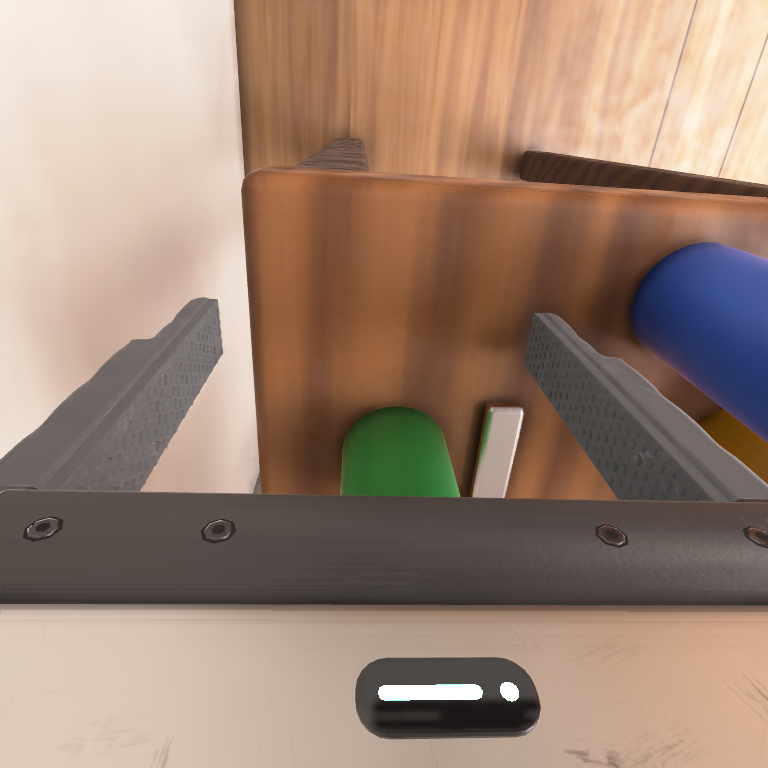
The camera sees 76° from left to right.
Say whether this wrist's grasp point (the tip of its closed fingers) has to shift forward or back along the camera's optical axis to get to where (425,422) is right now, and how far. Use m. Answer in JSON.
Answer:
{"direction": "forward", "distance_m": 0.023}

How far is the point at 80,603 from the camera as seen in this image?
0.061m

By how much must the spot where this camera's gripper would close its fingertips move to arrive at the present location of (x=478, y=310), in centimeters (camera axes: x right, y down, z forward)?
(4.4, -1.1, 0.8)

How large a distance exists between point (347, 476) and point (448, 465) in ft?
0.143

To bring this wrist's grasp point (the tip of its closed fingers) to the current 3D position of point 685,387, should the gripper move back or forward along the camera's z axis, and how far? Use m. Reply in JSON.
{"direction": "forward", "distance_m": 0.031}

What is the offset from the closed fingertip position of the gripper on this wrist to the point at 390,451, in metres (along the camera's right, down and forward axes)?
(0.005, 0.049, -0.003)

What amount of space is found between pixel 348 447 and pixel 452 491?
5.6cm

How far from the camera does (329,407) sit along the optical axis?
23.5 cm

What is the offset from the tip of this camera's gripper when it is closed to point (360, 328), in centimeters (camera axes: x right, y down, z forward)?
(-0.8, -0.3, 0.9)

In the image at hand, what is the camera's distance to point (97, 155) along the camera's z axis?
390mm

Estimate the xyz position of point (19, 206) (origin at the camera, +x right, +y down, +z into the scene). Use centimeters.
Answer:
(-22.3, -10.9, 30.2)

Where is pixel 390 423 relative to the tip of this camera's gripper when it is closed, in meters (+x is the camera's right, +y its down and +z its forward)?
(0.006, 0.039, 0.015)

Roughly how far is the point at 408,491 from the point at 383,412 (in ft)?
0.190

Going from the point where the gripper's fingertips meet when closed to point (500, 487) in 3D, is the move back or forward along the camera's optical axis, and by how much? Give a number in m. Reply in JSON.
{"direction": "forward", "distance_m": 0.045}

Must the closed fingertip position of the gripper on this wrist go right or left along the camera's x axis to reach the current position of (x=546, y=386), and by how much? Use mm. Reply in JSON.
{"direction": "right", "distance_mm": 65}

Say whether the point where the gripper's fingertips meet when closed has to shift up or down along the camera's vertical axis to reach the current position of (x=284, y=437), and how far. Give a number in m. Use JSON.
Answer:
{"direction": "down", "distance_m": 0.048}

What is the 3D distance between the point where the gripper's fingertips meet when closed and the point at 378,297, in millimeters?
16

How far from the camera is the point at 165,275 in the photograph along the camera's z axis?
0.540 metres

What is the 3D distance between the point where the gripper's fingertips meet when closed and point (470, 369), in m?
0.050

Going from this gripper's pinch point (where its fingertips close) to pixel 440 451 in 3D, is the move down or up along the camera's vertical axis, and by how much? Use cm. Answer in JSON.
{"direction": "down", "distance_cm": 5.1}
